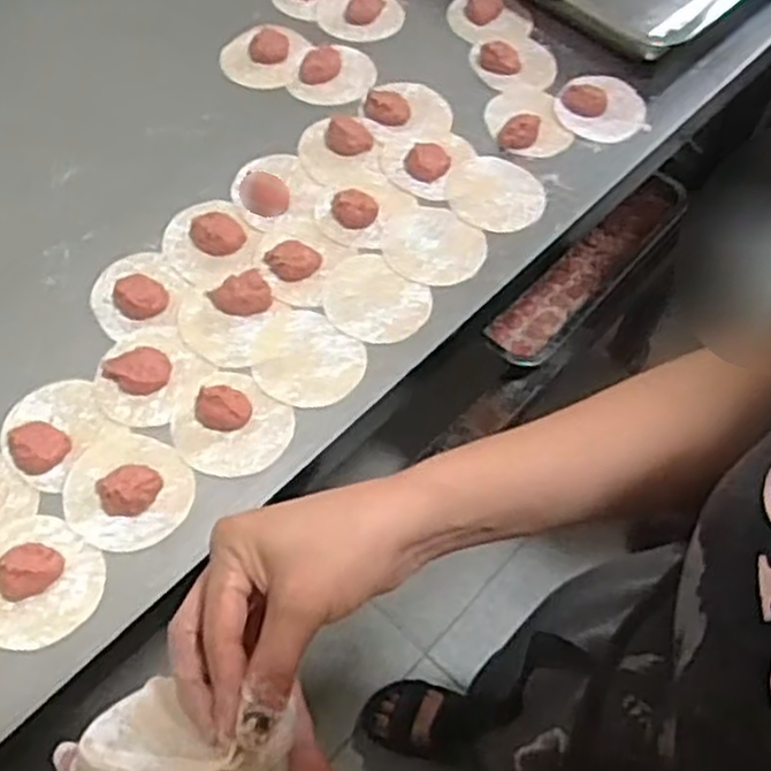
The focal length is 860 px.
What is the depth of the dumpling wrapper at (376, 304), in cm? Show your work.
Edges: (320, 298), (432, 298)
Actual span ≈ 8.8 cm
Apparent span = 432 − 320 = 112 px
Depth = focal length × actual span / apparent span = 860 × 8.8 / 112 = 67.6 cm
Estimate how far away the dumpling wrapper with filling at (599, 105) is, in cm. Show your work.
Edges: (553, 110), (646, 110)
Actual span ≈ 8.7 cm
Apparent span = 646 − 553 = 93 px
Depth = focal length × actual span / apparent span = 860 × 8.7 / 93 = 80.5 cm
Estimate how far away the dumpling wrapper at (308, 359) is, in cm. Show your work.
Edges: (252, 359), (367, 359)
Actual span ≈ 8.6 cm
Apparent span = 367 − 252 = 115 px
Depth = focal length × actual span / apparent span = 860 × 8.6 / 115 = 64.3 cm
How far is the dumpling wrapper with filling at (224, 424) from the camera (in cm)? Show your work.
Edges: (170, 425), (295, 424)
Actual span ≈ 8.8 cm
Apparent span = √((295 − 170)² + (425 − 424)²) = 125 px
Depth = focal length × actual span / apparent span = 860 × 8.8 / 125 = 60.5 cm
